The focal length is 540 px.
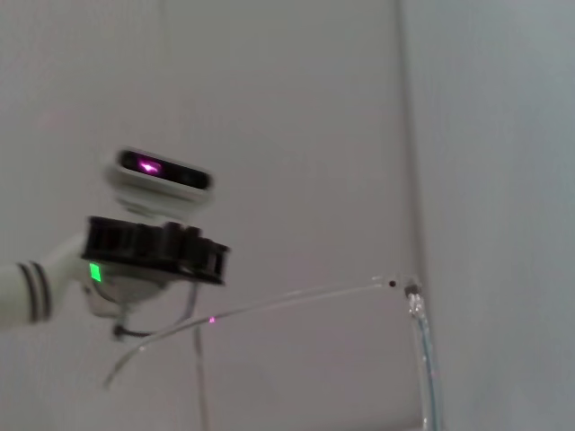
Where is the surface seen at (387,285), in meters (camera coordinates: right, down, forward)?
(0.154, 0.113, 0.895)

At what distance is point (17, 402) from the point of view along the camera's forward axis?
75.0 centimetres

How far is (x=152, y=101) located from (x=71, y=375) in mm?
404

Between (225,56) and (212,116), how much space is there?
0.295 feet

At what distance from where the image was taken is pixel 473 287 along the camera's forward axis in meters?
0.807

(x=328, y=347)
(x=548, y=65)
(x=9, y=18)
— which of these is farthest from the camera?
(x=328, y=347)

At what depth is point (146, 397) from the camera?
0.798 meters

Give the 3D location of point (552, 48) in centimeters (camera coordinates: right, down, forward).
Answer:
(27.7, -18.1, 58.8)

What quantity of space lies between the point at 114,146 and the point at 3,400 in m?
0.377

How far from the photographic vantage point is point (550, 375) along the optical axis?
65.8 centimetres

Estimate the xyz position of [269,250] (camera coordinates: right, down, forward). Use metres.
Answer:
(-0.037, 0.052, 0.839)

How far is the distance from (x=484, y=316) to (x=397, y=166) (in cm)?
26.8

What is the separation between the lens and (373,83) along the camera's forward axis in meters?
0.863

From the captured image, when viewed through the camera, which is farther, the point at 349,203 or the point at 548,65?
the point at 349,203

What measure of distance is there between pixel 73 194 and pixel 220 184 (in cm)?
20.4

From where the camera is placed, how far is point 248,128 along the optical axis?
0.822 m

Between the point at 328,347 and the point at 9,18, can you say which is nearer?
the point at 9,18

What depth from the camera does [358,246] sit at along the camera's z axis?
34.59 inches

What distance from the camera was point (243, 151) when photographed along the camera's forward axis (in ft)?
2.696

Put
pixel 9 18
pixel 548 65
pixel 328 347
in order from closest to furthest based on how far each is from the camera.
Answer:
pixel 548 65 → pixel 9 18 → pixel 328 347

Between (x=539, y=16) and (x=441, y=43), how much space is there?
0.207 metres

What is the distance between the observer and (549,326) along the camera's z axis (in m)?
0.648

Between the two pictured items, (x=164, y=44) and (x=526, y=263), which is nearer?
(x=526, y=263)
